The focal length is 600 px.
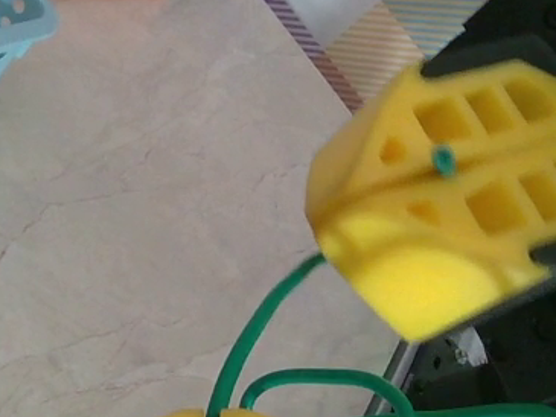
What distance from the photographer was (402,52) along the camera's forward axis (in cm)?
69.5

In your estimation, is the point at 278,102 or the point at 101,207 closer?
the point at 101,207

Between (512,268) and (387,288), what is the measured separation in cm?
2.3

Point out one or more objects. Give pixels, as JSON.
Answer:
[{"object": "green cable", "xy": [264, 324]}]

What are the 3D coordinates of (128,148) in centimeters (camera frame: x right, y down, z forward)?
(-10.3, -4.1, 40.4)

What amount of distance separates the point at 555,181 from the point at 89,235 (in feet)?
0.91

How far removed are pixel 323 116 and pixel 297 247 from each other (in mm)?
187

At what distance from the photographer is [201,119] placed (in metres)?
0.47

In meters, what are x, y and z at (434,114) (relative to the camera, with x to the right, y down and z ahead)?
(0.032, -0.019, 0.128)

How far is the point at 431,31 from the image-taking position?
67.5 cm

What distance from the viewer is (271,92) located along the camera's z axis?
1.876 ft

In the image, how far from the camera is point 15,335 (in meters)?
0.28

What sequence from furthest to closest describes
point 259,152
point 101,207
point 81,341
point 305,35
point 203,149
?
point 305,35
point 259,152
point 203,149
point 101,207
point 81,341

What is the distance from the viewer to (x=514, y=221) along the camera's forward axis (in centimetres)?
11.9

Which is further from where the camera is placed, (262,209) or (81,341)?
(262,209)

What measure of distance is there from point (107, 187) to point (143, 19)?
18.4 centimetres

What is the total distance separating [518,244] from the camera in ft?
0.38

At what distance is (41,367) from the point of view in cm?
28.7
